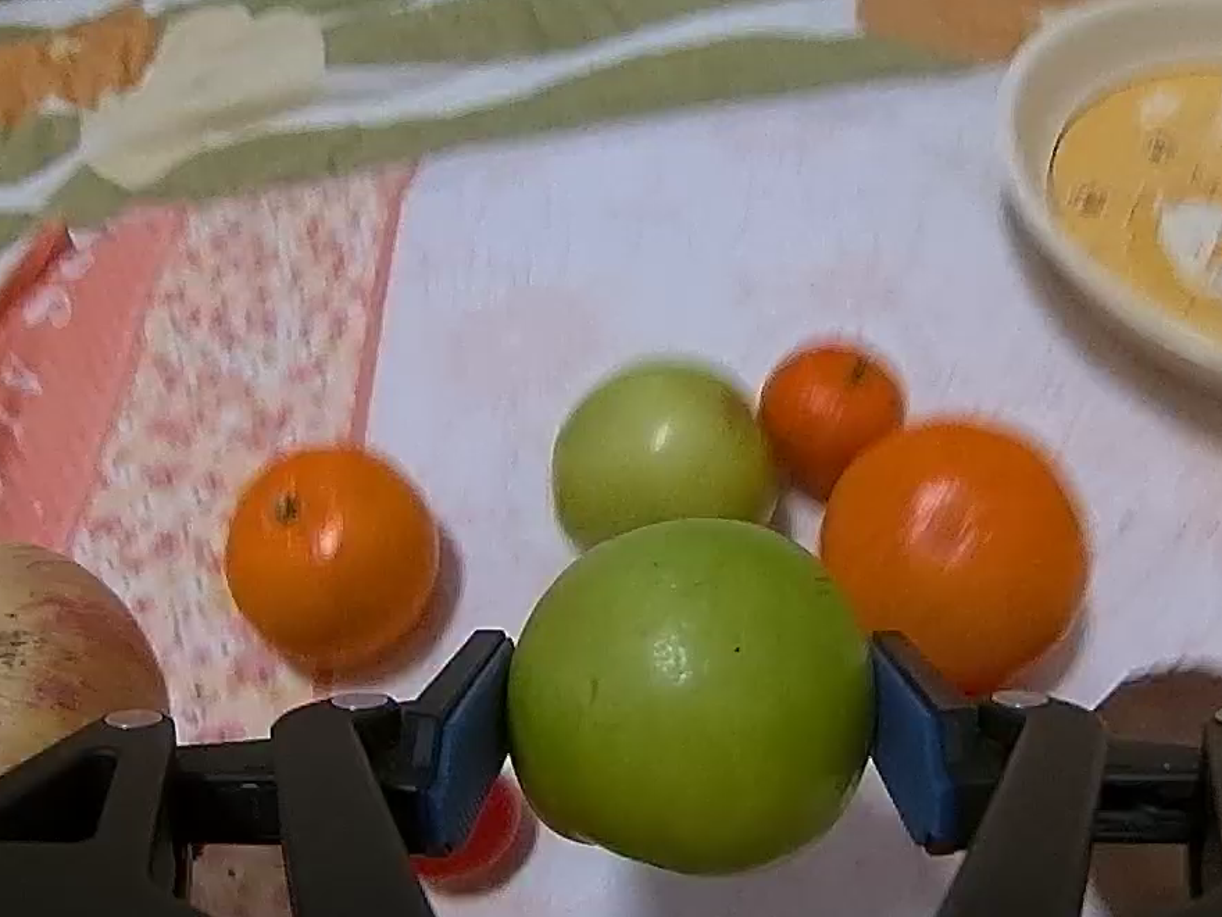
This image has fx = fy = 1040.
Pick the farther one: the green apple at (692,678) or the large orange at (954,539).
the large orange

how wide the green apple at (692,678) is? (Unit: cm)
roughly 4.4 cm

